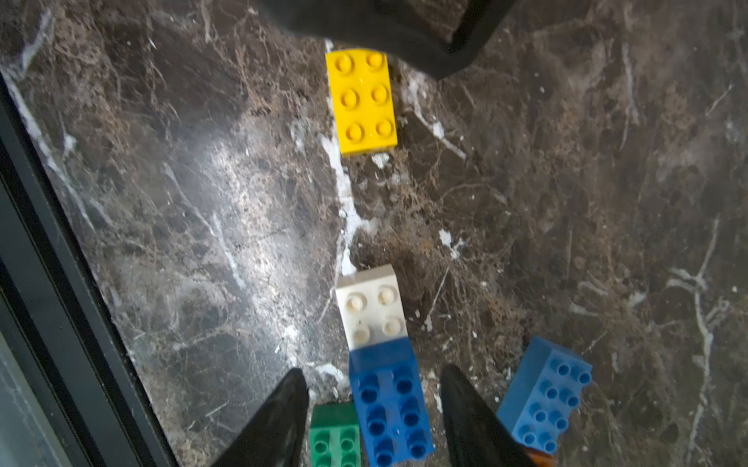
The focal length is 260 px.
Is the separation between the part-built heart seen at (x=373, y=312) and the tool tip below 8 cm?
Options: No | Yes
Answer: Yes
